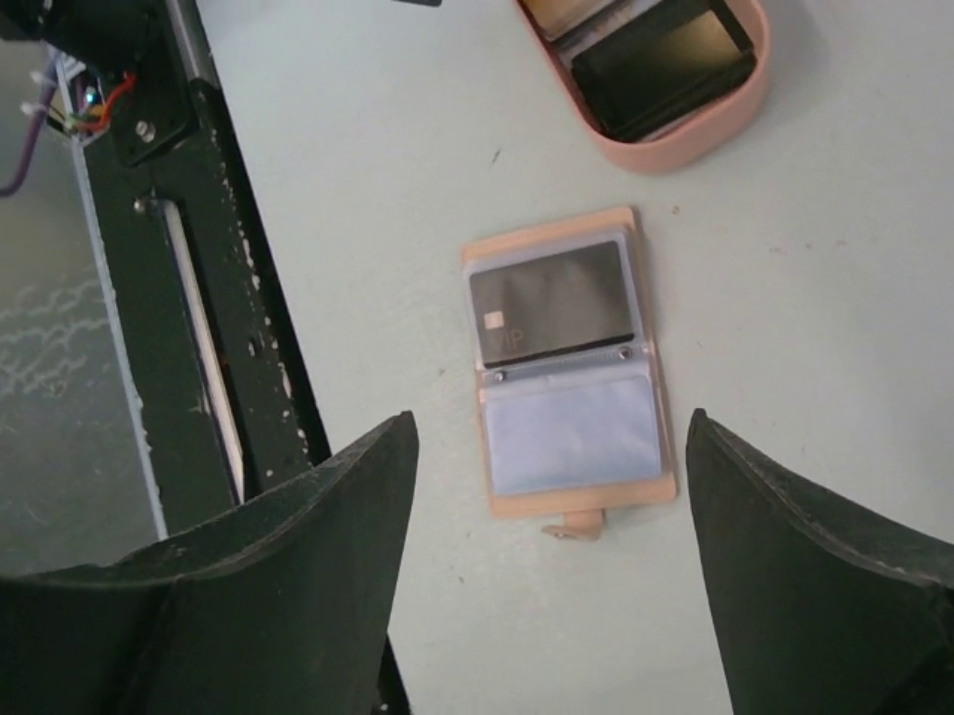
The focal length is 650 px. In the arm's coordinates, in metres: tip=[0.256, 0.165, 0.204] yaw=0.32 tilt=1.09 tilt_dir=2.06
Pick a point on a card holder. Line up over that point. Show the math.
Card holder: at (571, 393)
Where the gripper would land: (660, 450)
Error right in the image ≈ -0.046 m
Error up in the image ≈ 0.029 m
Image right, in the arm's axes = (cos(yaw), sin(yaw)) = (cos(0.32), sin(0.32)) = (0.949, 0.315)
Image up, in the arm's axes = (-sin(yaw), cos(yaw)) = (-0.315, 0.949)
Move = error right × image right + error up × image up = -0.046 × (0.949, 0.315) + 0.029 × (-0.315, 0.949) = (-0.053, 0.013) m
Goal = tip + move = (0.256, 0.165) + (-0.053, 0.013) = (0.203, 0.178) m
Length of the move = √((-0.053)² + 0.013²) = 0.055 m
Lined up before the move (within 0.02 m)? 0.055 ≥ 0.02, so no
